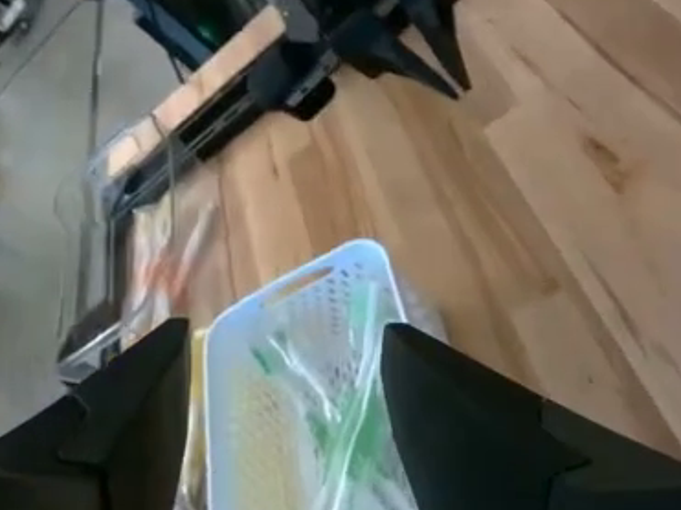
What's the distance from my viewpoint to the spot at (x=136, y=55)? I'd estimate 131.5 inches.
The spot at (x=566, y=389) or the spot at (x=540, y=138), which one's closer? The spot at (x=566, y=389), by the look of it.
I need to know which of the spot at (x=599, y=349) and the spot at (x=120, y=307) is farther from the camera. I think the spot at (x=120, y=307).
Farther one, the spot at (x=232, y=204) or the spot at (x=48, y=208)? The spot at (x=48, y=208) lies farther out.
